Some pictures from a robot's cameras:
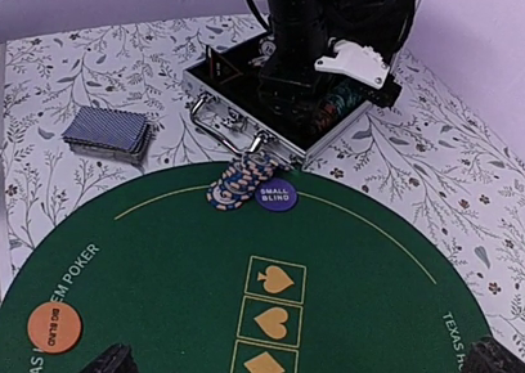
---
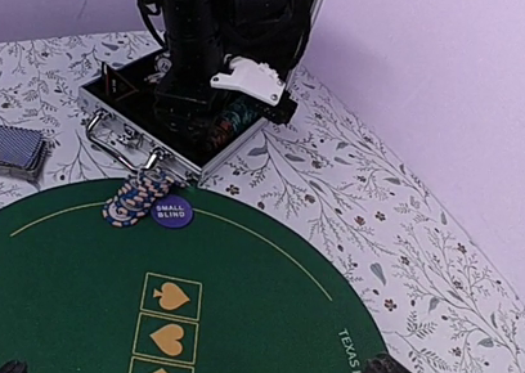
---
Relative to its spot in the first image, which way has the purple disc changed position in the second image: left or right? Left.
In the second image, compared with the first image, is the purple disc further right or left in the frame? Left.
